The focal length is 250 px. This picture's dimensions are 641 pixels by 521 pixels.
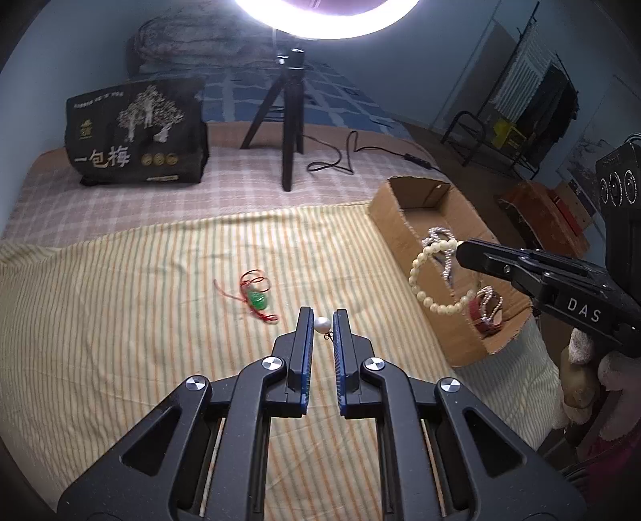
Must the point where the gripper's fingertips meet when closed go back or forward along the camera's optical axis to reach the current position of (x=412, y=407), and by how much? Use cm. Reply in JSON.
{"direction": "back", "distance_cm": 7.4}

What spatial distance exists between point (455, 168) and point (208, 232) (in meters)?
1.75

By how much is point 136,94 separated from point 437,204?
0.51 metres

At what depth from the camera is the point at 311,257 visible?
0.28 meters

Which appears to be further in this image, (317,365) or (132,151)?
(132,151)

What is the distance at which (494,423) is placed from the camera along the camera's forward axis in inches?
1.74

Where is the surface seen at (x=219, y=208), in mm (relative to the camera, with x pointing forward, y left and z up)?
(292, 129, 56)

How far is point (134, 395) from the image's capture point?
0.14 m

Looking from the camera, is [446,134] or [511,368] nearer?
[511,368]

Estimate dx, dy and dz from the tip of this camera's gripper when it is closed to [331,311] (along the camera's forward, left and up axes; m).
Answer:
(0.120, -0.011, -0.026)

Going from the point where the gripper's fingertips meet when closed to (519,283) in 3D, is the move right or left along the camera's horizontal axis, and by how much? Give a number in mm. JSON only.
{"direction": "right", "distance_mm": 114}

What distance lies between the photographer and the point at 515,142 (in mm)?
1557

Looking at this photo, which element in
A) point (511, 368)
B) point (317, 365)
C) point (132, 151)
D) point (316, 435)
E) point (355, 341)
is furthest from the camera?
point (511, 368)

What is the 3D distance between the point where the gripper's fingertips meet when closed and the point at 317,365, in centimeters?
10.9

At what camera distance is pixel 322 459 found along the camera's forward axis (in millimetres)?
160

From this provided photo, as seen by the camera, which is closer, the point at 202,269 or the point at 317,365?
the point at 317,365

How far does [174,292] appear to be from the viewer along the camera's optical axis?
213 mm

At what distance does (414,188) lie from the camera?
0.36 metres

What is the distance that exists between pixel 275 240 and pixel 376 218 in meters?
0.14

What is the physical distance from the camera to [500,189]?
1631 millimetres

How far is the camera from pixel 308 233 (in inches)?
11.88

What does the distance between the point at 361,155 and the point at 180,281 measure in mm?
403

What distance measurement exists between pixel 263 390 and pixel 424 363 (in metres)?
0.23

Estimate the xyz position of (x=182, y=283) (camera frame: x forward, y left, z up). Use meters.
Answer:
(0.221, 0.140, -0.031)

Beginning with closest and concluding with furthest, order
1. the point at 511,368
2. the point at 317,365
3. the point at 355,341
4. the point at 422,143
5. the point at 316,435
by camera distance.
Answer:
1. the point at 355,341
2. the point at 316,435
3. the point at 317,365
4. the point at 511,368
5. the point at 422,143

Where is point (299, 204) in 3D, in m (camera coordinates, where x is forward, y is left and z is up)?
(0.335, 0.029, 0.066)

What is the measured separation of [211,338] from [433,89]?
2212 millimetres
